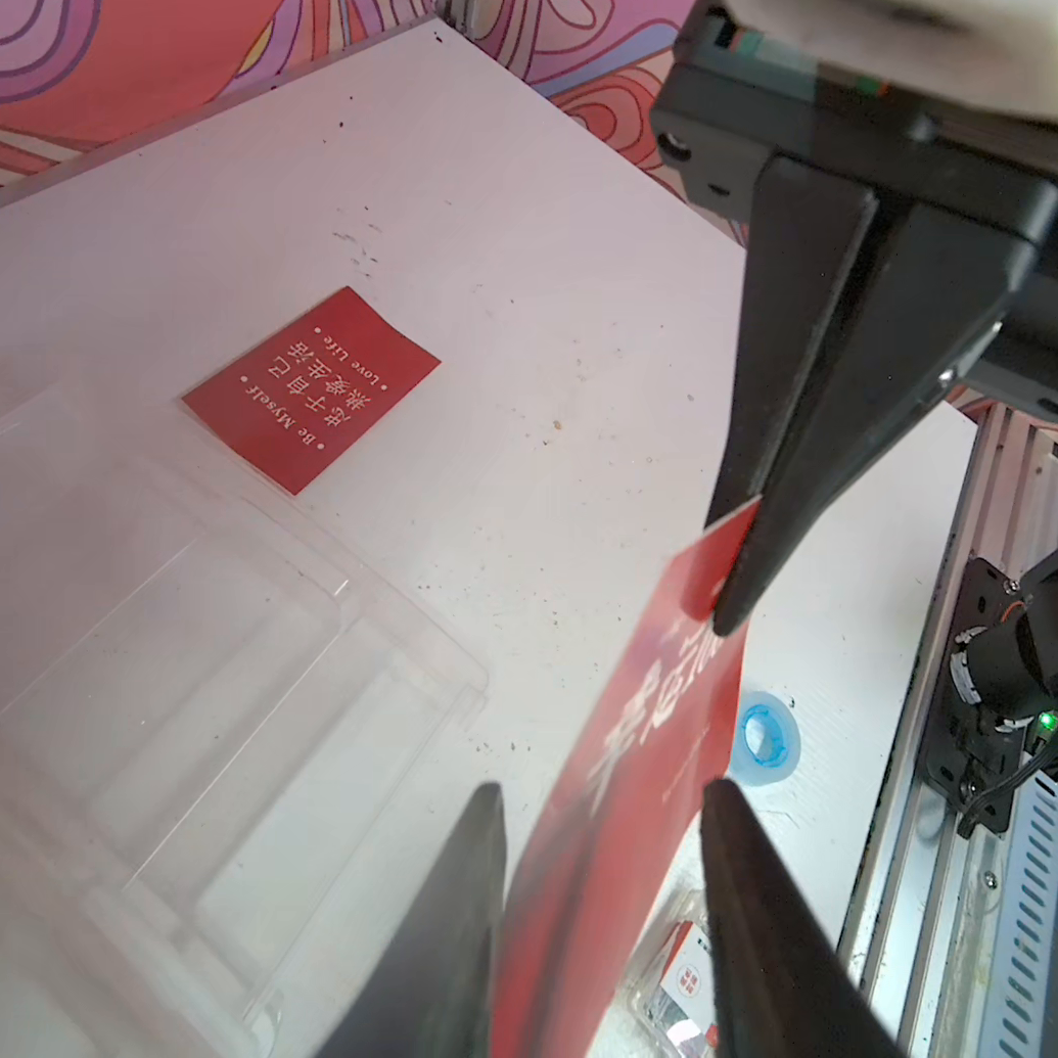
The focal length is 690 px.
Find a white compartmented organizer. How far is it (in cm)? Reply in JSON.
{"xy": [33, 710], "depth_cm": 33.8}
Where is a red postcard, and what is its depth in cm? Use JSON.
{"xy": [291, 404], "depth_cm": 46.6}
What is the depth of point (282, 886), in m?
0.335
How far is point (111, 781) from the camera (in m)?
0.334
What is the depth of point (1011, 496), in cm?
65.7
